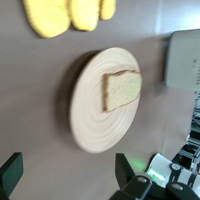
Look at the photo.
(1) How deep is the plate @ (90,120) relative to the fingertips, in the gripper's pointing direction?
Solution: 0.281 m
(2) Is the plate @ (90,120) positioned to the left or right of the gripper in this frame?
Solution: right
